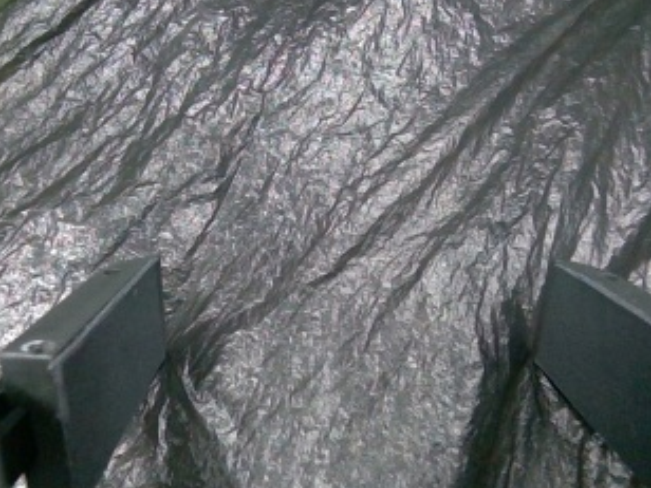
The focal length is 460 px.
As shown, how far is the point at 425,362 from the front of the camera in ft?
0.345

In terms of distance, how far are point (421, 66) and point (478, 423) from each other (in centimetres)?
10.2

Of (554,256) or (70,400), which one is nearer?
(70,400)

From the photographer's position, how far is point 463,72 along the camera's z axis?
0.142 metres

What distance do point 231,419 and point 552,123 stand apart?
118mm

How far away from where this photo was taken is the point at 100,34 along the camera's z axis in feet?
0.468

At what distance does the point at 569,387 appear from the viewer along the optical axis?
0.083 metres

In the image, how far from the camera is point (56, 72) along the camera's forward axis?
0.136 meters

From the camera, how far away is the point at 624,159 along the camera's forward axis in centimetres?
12.8

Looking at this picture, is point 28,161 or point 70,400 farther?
point 28,161

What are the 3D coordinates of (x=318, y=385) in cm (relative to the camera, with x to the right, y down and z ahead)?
(-0.2, 3.2, 10.3)

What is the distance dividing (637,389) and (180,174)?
0.358 ft

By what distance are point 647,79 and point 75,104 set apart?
172 millimetres

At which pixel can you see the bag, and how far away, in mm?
(343, 151), 128 mm

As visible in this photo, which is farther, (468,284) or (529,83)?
(529,83)

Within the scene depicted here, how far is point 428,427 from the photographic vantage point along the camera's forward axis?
9.9cm

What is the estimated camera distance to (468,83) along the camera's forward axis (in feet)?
0.460

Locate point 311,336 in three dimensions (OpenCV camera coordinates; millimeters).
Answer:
(-3, 22, 108)
